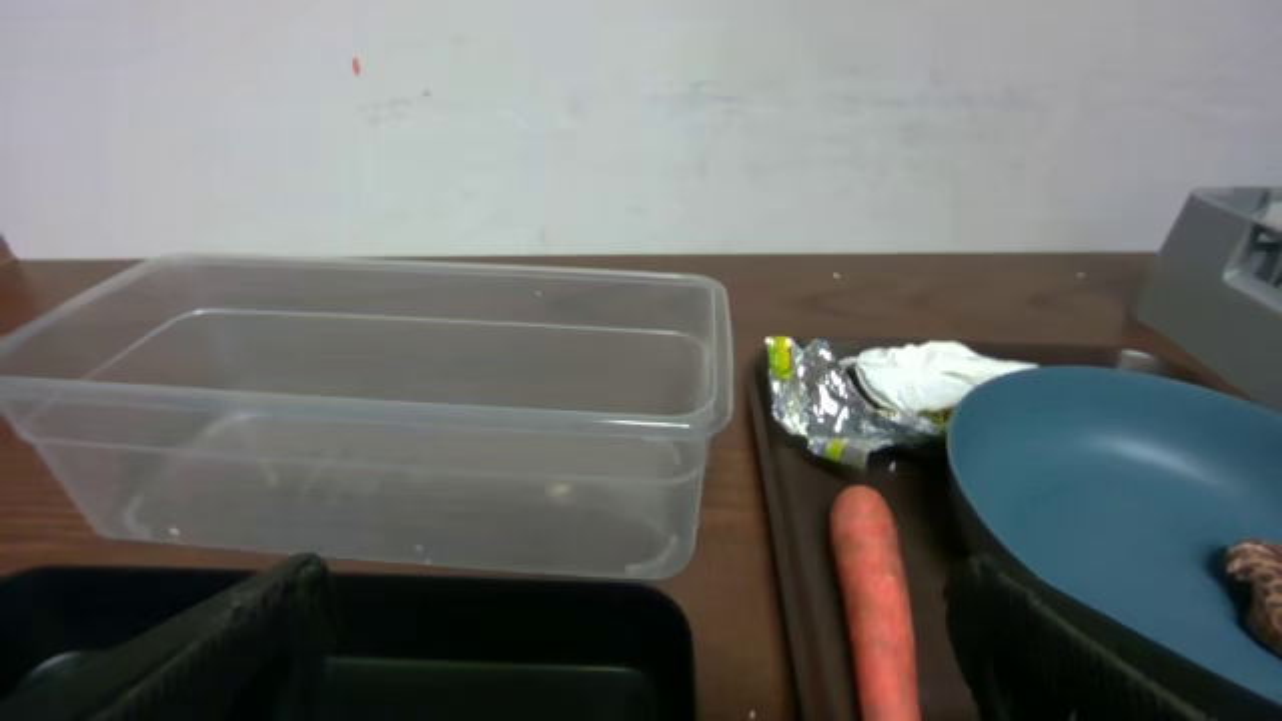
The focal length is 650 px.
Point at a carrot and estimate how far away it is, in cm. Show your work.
Pixel: (866, 537)
Edges: (845, 610), (908, 599)
Apparent span = √((908 - 845)² + (610 - 599)²) = 64 px
True span ≈ 2.6 cm
Distance from the camera = focal length × true span / apparent span = 650 × 2.6 / 64 = 26.4 cm
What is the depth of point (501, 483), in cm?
26.7
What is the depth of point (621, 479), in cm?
26.1
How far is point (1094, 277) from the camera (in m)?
0.588
